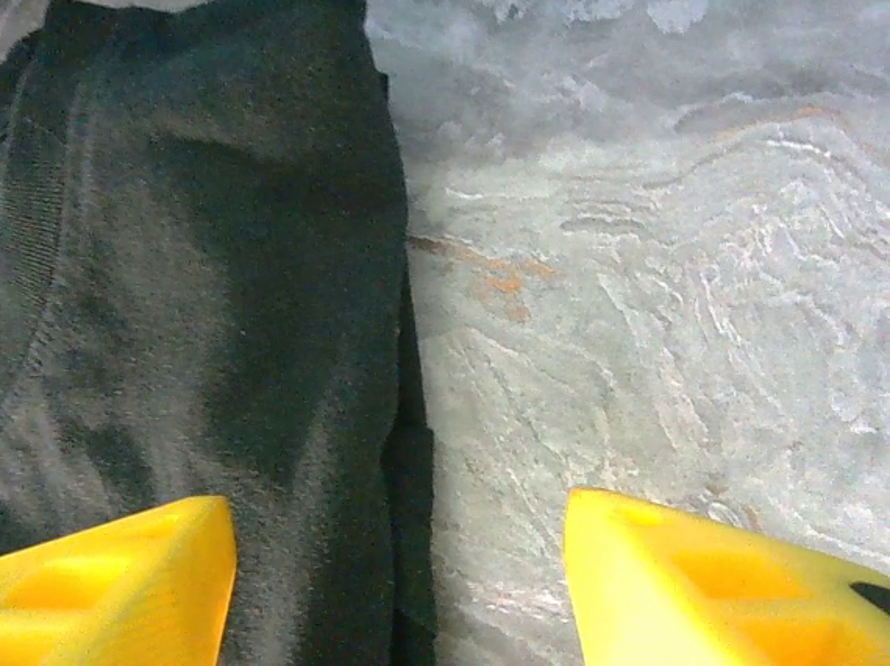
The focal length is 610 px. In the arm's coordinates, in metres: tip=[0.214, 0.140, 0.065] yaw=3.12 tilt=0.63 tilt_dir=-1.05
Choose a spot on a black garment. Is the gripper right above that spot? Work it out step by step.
Black garment: at (152, 311)
Going straight down, the gripper lands at: (475, 461)
Error right in the picture ≈ -0.062 m
Error up in the picture ≈ 0.035 m
Picture right, in the arm's axes = (cos(yaw), sin(yaw)) = (cos(3.12), sin(3.12)) = (-1.000, 0.022)
Picture up, in the arm's axes = (-sin(yaw), cos(yaw)) = (-0.022, -1.000)
Move = error right × picture right + error up × picture up = -0.062 × (-1.000, 0.022) + 0.035 × (-0.022, -1.000) = (0.061, -0.036) m
Goal = tip + move = (0.214, 0.140) + (0.061, -0.036) = (0.275, 0.104) m
Distance to move = √(0.061² + (-0.036)²) = 0.071 m
Lined up (within 0.02 m)? 0.071 ≥ 0.02, so no
